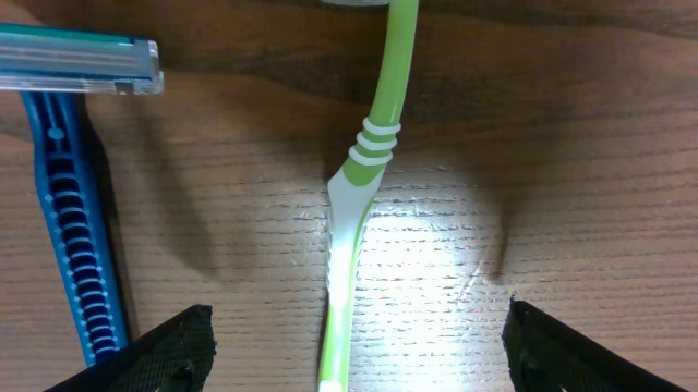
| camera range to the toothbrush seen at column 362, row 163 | 7.7 cm. |
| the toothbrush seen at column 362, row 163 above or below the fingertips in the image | Above. |
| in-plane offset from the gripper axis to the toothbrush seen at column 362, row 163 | 0.3 cm to the right / 4.5 cm up. |
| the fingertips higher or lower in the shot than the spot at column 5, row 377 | Higher. |
